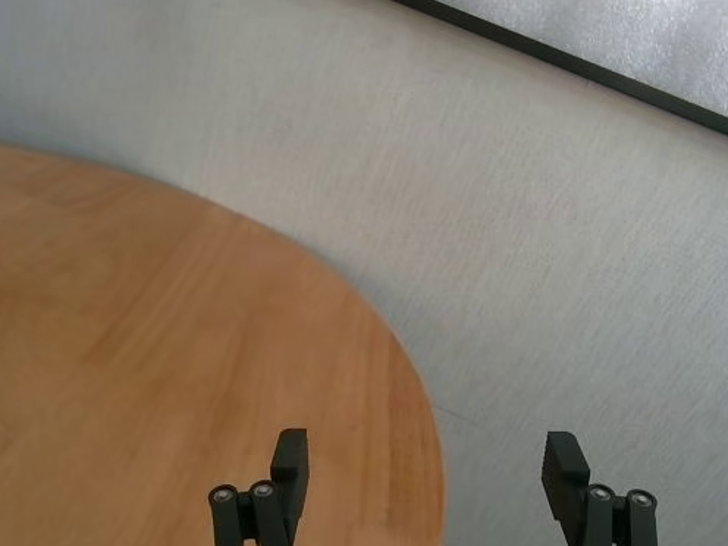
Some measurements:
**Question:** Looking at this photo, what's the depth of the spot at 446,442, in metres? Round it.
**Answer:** The depth is 0.63 metres.

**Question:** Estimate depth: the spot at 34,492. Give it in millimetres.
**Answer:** Looks like 271 millimetres.

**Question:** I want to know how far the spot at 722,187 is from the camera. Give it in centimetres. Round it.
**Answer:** I'd say 46 centimetres.

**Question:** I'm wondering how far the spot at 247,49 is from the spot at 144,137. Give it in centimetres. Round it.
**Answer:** Straight line: 15 centimetres.

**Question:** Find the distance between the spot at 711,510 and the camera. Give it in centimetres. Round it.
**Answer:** Roughly 57 centimetres from the viewpoint.

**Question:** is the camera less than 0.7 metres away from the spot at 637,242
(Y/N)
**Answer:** Y

